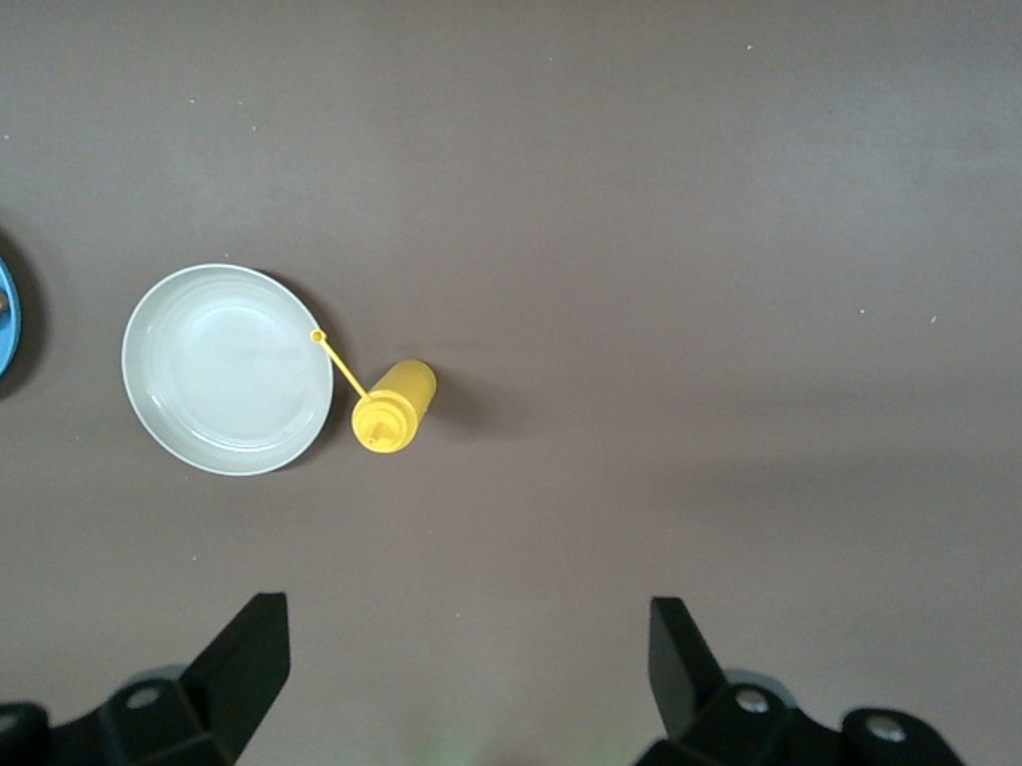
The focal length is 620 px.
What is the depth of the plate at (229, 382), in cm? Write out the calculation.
Physical size ~ 20.0 cm
Opposite edges: (226, 265), (226, 474)
Size in the image = 474 - 265 = 209 px
Depth = focal length * physical size / size in the image = 620 * 20.0 / 209 = 59.3 cm
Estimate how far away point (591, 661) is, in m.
0.644
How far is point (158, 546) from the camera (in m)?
0.635
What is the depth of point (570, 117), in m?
0.532
